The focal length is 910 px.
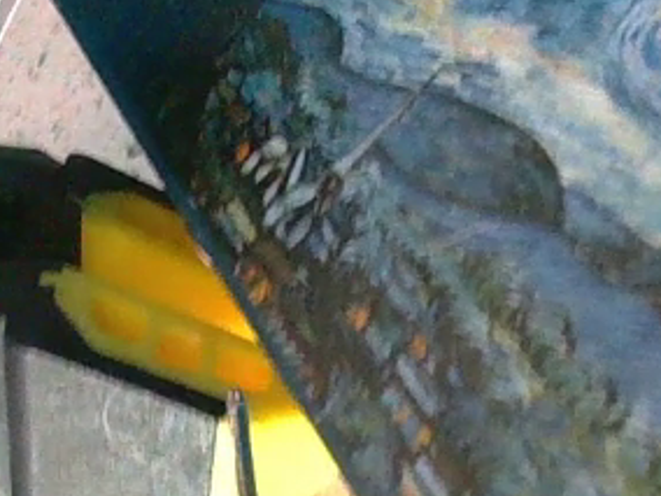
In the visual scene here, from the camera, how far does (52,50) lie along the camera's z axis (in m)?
0.311

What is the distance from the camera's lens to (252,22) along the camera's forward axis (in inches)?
6.31

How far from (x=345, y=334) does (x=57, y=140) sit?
0.625ft

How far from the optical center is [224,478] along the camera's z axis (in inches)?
5.88

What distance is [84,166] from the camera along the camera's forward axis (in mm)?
186

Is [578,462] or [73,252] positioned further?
[73,252]

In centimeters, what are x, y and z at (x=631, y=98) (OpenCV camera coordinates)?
(3.9, -1.9, 12.2)

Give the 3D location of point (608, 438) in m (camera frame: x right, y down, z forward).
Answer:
(0.034, 0.023, 0.113)

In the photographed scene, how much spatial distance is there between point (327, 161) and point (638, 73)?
0.155 ft

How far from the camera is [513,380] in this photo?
0.120 meters

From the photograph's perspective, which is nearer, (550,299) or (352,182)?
(550,299)

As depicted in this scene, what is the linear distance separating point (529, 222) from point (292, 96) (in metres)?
0.048

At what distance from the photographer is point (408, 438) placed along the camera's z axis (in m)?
0.125

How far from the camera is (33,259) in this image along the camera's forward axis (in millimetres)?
167

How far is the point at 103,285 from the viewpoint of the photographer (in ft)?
0.504

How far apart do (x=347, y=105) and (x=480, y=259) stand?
1.39 inches

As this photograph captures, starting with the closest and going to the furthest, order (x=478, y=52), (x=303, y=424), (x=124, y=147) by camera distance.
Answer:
1. (x=478, y=52)
2. (x=303, y=424)
3. (x=124, y=147)

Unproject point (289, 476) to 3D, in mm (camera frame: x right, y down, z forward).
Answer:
(-7, 41, 163)

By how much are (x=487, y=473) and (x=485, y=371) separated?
0.014 metres

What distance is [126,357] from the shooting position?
14.4 cm

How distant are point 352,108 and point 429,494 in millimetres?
61

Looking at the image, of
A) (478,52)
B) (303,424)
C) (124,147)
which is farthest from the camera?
(124,147)

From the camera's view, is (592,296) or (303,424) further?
(303,424)
